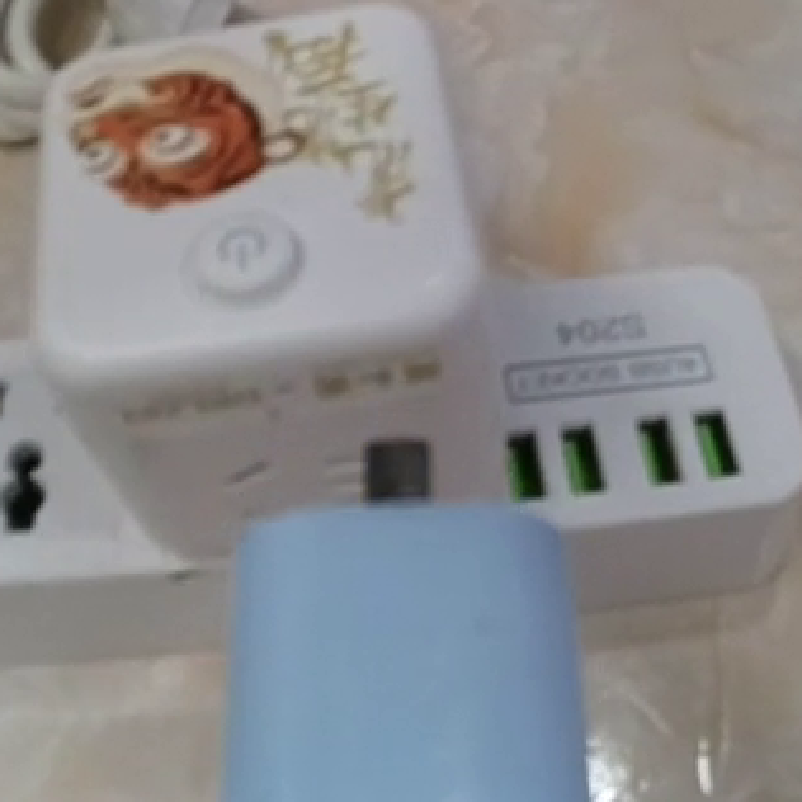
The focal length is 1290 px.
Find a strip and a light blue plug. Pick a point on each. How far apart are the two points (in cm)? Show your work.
Strip: at (653, 442), depth ≈ 20.4 cm
Light blue plug: at (399, 671), depth ≈ 8.6 cm
Offset in the image plane ≈ 4.2 cm
Depth offset = 20.4 - 8.6 = 11.8 cm
Distance = √(offset in the image plane² + depth offset²) = √(4.2² + 11.8²) = 12.5 cm
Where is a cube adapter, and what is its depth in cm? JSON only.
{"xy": [252, 267], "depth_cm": 15.1}
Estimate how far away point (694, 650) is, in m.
0.210
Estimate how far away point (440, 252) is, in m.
0.151
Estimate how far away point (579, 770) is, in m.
0.085
